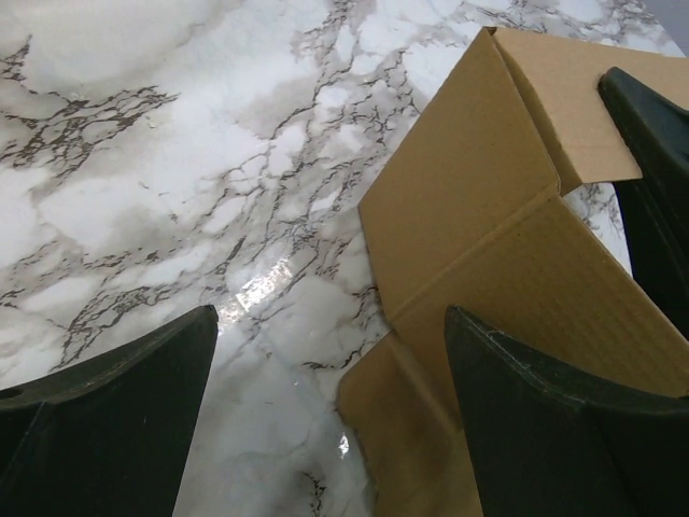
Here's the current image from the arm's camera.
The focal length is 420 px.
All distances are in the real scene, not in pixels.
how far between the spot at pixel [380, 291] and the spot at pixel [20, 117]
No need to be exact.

Around 16 centimetres

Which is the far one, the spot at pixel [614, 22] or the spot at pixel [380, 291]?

The spot at pixel [614, 22]

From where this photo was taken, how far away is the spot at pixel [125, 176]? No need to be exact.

Around 17 centimetres

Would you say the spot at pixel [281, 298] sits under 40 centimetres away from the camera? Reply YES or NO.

YES

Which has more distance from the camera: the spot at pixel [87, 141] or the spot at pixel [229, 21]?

The spot at pixel [229, 21]

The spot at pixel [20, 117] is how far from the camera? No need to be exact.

Around 16 centimetres

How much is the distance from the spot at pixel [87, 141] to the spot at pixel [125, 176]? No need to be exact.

Around 2 centimetres

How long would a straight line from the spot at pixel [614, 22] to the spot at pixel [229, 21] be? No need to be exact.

Around 41 centimetres

